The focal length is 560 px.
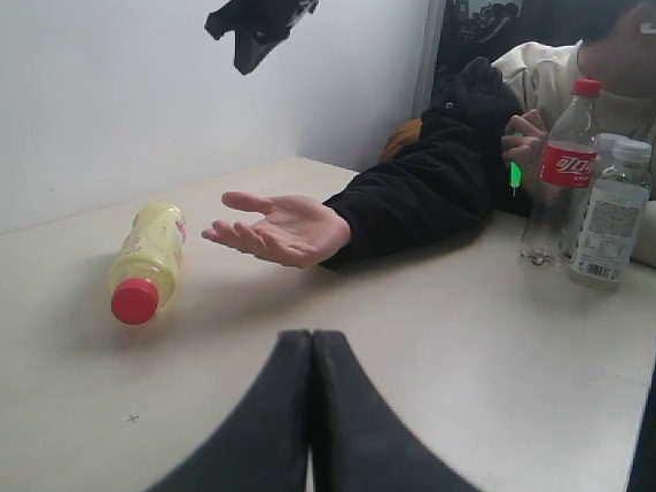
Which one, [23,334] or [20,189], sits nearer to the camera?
[23,334]

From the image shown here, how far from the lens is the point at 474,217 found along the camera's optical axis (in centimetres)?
81.5

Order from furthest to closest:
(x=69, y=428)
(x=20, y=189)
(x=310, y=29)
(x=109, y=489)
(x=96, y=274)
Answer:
(x=310, y=29)
(x=20, y=189)
(x=96, y=274)
(x=69, y=428)
(x=109, y=489)

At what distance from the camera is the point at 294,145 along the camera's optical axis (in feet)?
3.763

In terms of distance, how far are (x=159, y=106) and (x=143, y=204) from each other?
15.0cm

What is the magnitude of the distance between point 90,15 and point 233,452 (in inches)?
29.75

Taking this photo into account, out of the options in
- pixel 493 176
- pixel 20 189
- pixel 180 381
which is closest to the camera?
pixel 180 381

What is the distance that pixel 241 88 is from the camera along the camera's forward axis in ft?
3.158

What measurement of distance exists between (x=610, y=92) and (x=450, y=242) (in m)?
0.294

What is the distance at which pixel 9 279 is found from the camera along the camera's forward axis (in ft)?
1.974

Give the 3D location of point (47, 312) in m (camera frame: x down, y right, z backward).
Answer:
(0.065, -0.274, -0.551)

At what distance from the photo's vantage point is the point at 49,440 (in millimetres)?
402

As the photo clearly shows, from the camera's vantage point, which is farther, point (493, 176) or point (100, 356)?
point (493, 176)

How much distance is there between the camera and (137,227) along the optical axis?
613mm

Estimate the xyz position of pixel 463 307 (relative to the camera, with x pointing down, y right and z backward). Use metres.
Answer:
(0.067, 0.148, -0.628)

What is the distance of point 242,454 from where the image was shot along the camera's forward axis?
2.87 inches

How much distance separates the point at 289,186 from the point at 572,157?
1.520 feet

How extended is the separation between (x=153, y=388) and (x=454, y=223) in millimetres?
473

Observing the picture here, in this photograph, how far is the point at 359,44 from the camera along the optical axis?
47.96 inches

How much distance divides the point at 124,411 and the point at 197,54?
1.966 ft

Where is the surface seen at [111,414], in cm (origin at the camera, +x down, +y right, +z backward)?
(12.7, -16.3, -43.1)

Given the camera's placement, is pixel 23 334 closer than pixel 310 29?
Yes

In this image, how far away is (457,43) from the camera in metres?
1.499
